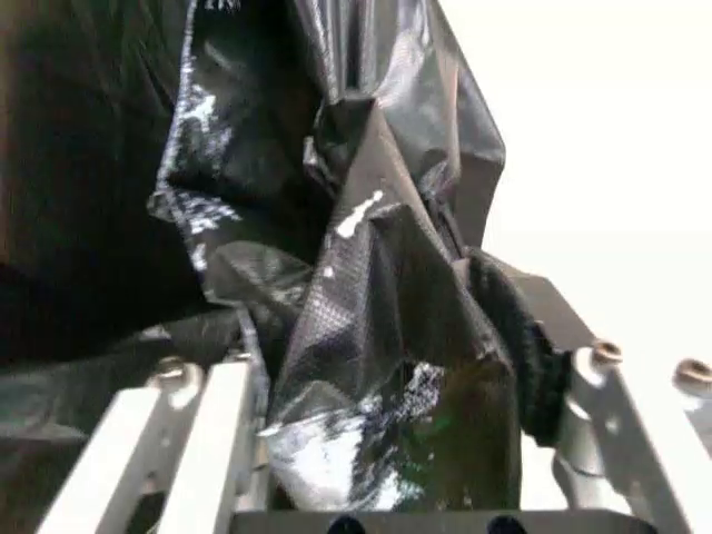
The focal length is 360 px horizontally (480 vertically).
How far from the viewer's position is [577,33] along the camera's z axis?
0.787 ft

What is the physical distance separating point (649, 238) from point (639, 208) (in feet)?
0.066

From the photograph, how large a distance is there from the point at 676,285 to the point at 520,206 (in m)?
0.134

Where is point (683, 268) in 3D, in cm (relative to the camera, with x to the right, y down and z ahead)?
(25.3, -0.1, 27.0)

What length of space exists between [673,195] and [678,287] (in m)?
0.055

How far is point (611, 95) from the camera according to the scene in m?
0.247

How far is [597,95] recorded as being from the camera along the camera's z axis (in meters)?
0.247

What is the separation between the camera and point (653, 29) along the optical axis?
0.239m

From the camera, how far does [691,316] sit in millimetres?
278

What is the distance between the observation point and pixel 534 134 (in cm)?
25.3

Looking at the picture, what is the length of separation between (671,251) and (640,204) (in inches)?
1.56

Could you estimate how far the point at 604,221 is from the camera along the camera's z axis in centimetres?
26.3

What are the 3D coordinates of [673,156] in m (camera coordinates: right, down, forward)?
(0.231, -0.061, 0.255)

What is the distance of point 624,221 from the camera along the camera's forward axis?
10.37 inches
